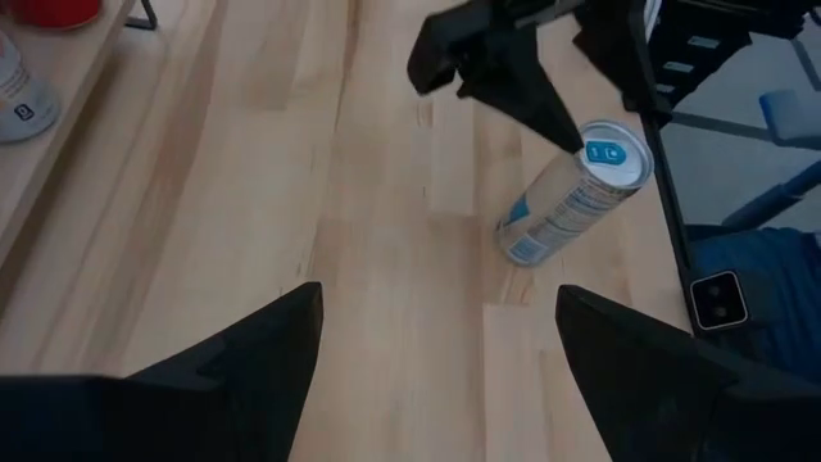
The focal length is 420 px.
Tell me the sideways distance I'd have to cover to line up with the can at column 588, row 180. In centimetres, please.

Estimate: 9.0cm right.

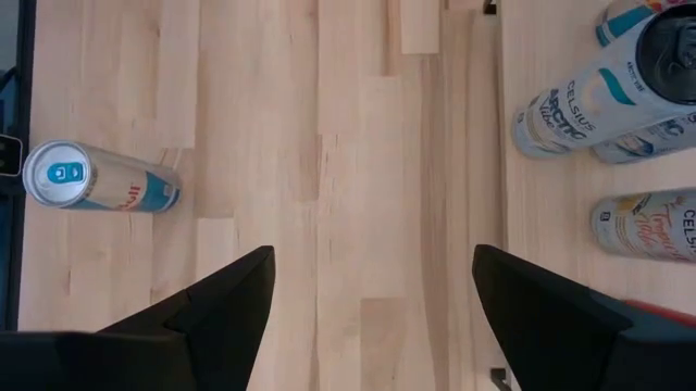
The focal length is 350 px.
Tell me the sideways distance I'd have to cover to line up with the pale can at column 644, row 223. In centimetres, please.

Estimate: 21.8cm right.

